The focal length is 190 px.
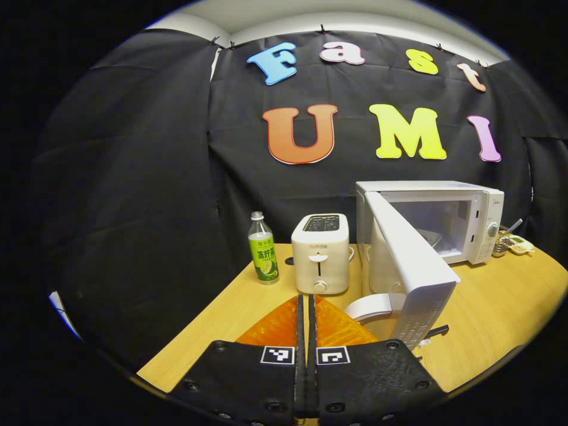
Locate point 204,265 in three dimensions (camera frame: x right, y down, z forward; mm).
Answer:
(-338, 242, 714)

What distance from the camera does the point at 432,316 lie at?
0.264 feet

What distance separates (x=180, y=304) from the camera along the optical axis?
0.61 meters

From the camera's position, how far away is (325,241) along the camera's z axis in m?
0.35

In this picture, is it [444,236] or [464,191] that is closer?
[464,191]

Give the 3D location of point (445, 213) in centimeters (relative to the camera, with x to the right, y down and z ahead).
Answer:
(47.8, -0.1, 41.2)

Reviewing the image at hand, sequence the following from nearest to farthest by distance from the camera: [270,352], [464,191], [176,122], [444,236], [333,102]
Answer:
[270,352], [464,191], [444,236], [176,122], [333,102]

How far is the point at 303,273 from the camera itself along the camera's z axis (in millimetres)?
381

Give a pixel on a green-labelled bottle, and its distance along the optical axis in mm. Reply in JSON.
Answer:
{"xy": [264, 250], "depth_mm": 431}

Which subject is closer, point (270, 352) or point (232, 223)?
point (270, 352)

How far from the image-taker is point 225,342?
2.67 inches

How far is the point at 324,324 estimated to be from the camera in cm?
9.2

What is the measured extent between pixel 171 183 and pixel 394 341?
0.73 metres

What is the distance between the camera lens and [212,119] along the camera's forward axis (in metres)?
0.69

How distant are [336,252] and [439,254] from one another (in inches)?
11.89

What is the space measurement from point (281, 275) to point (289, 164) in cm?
45.6

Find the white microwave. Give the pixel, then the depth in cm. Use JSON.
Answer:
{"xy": [467, 219], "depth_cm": 30.0}

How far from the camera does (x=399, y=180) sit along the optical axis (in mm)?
637

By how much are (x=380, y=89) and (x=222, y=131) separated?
0.71 metres

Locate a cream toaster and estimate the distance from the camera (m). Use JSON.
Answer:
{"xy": [320, 252], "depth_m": 0.356}
